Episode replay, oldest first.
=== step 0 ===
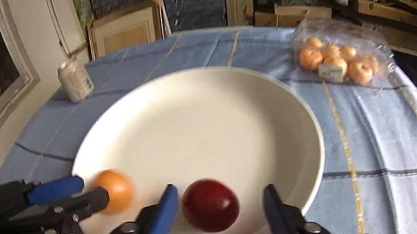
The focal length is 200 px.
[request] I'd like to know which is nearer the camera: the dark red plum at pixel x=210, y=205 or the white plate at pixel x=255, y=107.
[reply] the dark red plum
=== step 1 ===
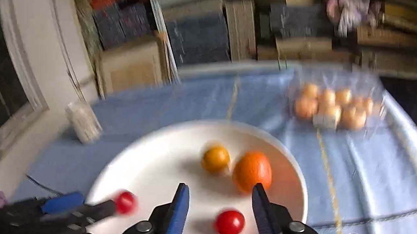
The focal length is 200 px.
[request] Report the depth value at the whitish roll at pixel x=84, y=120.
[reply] 37.2 centimetres
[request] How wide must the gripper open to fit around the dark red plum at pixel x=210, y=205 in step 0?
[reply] 4.0 centimetres
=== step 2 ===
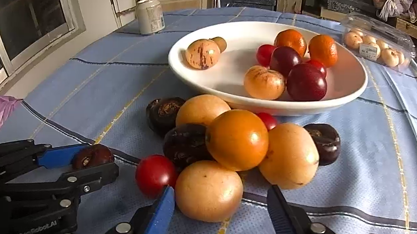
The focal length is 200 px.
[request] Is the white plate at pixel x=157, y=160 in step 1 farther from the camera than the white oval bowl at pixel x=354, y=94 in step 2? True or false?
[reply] true
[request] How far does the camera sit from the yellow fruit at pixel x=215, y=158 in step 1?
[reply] 24.2 centimetres
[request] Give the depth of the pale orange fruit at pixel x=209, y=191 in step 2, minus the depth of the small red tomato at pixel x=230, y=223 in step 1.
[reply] -5.6 centimetres
